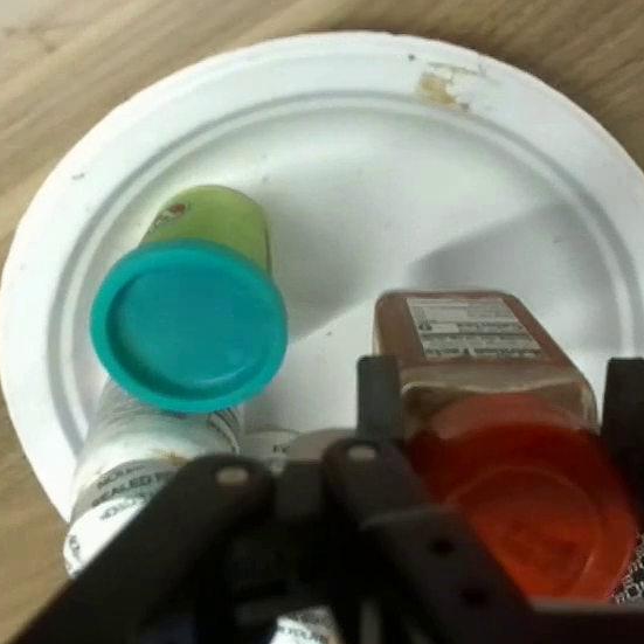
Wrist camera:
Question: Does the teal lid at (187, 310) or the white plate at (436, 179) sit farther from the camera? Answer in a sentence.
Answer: Measured from the camera, the farther of the teal lid at (187, 310) and the white plate at (436, 179) is the white plate.

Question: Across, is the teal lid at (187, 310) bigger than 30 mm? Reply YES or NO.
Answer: YES

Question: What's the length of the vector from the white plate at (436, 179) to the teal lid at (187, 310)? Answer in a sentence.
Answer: Going straight from the white plate at (436, 179) to the teal lid at (187, 310) covers 88 mm.

